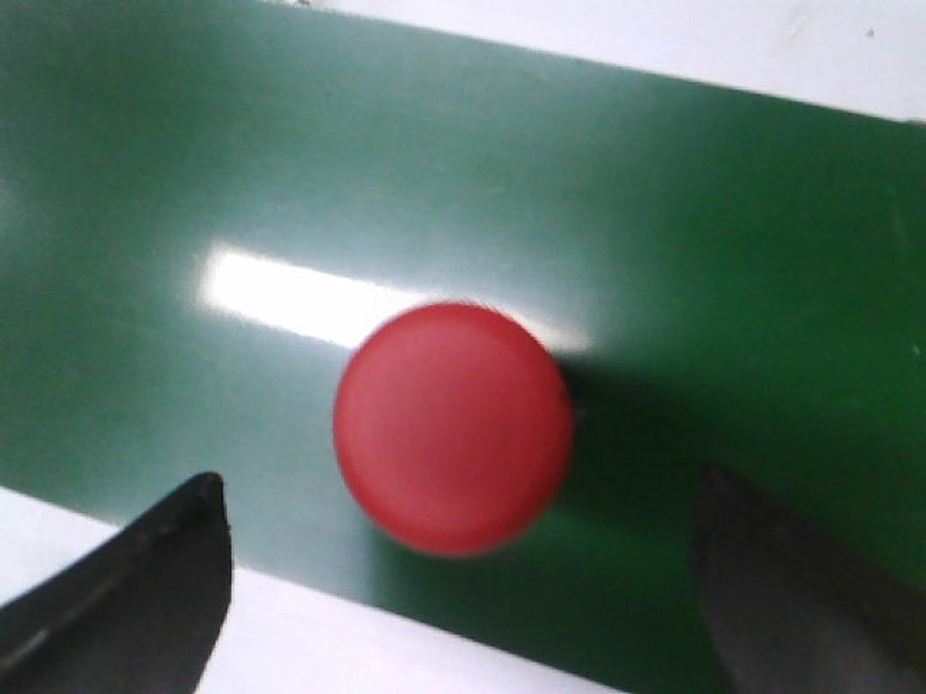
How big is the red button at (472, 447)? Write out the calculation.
Physical size ≈ 3.9 cm
Edge pixels: (366, 341), (538, 513)
Apparent size = sqrt((538 - 366)^2 + (513 - 341)^2) = 243 px
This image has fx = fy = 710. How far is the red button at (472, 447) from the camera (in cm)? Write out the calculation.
Depth = focal length * physical size / apparent size = 710 * 3.9 / 243 = 11.4 cm
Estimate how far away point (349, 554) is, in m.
0.183
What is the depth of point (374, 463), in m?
0.112
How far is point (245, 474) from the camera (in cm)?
18.8
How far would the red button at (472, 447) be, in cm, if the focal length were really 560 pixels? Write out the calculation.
Depth = focal length * physical size / apparent size = 560 * 3.9 / 243 = 9.0 cm
